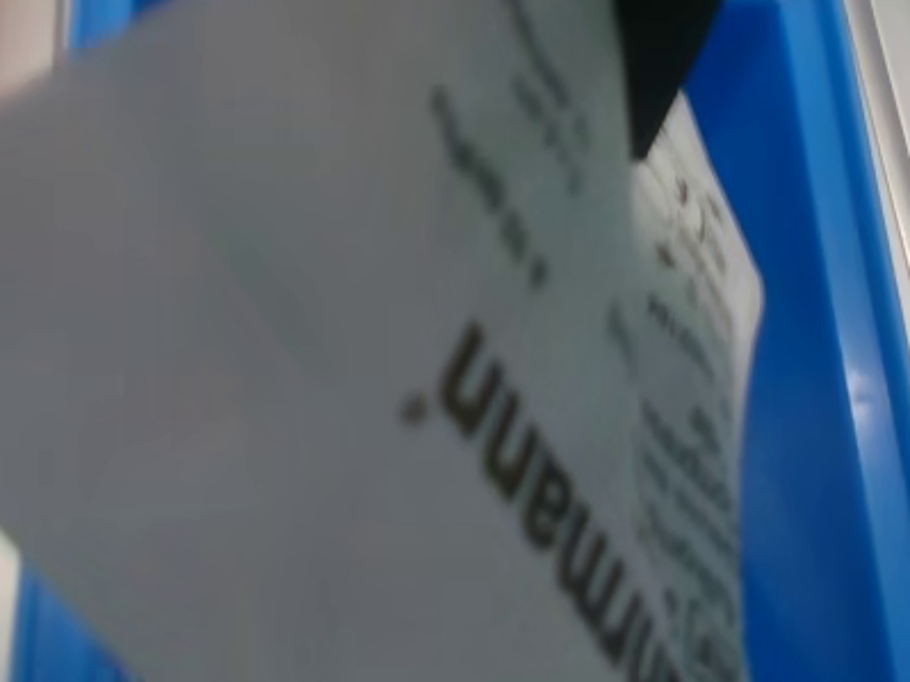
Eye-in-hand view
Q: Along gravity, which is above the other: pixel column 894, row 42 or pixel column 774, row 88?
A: pixel column 774, row 88
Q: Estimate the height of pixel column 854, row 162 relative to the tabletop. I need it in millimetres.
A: 121
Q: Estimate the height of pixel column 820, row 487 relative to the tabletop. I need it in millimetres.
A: 102
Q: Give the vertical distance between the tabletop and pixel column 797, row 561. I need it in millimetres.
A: 85
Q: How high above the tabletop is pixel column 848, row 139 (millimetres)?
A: 121
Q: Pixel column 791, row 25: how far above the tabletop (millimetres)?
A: 120
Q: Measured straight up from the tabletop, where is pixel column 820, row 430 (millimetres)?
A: 106
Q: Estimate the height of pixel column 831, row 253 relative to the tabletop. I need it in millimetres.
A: 119
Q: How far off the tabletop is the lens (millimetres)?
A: 346
